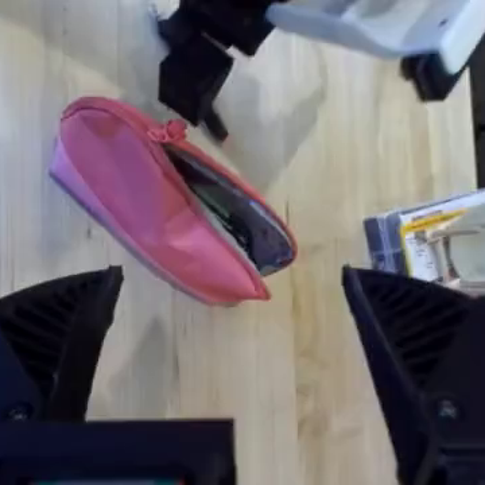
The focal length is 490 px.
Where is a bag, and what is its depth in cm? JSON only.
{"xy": [190, 220], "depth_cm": 40.2}
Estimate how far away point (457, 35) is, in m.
0.28
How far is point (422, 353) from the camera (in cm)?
13.2
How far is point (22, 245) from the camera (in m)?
0.41
